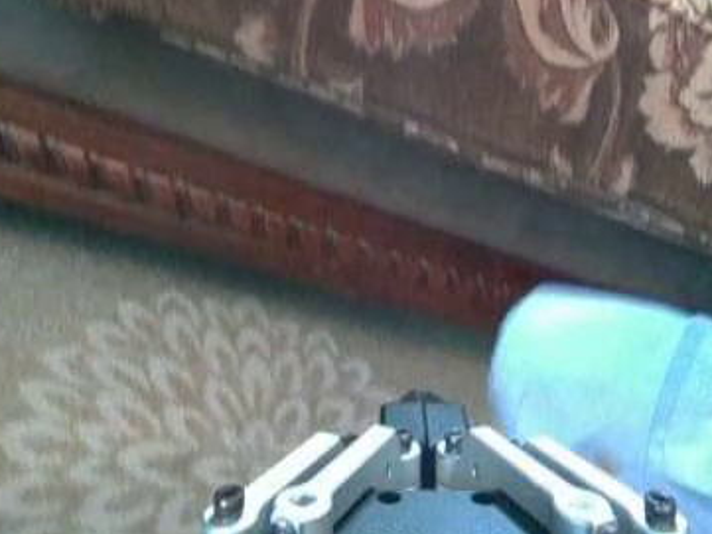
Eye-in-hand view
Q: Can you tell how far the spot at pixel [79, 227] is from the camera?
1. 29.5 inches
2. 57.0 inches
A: 1.
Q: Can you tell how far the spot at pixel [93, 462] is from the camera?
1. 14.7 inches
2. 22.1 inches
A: 2.
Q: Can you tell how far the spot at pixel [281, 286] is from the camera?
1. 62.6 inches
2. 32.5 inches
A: 2.
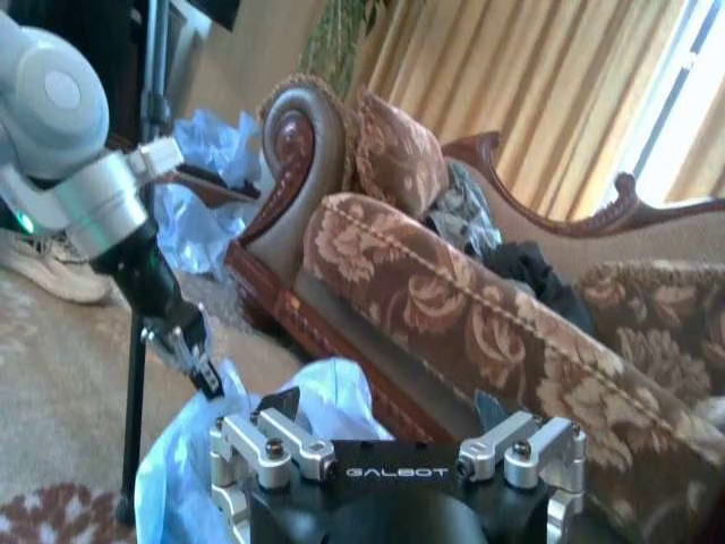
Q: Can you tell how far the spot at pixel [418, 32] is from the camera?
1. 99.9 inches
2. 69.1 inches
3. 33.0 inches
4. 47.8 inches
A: 1.
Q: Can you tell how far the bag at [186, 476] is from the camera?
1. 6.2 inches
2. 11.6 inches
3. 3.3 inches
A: 2.
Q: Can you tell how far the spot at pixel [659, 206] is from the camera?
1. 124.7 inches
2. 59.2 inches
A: 2.
